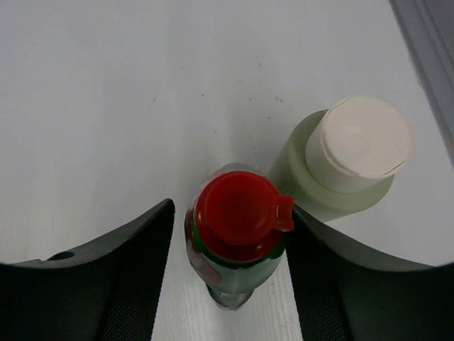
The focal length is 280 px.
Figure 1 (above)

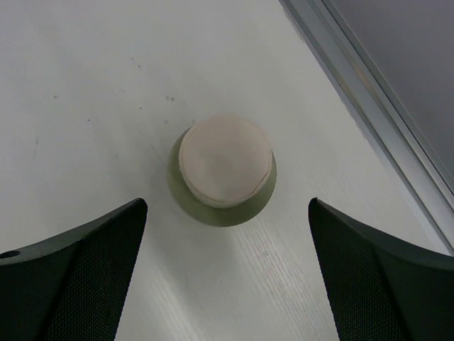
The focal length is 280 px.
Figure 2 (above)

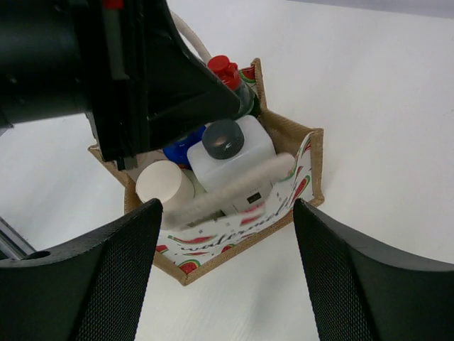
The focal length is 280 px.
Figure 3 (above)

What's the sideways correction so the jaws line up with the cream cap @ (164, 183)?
left: 6.0 centimeters
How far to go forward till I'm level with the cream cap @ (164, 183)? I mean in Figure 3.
7.5 centimeters
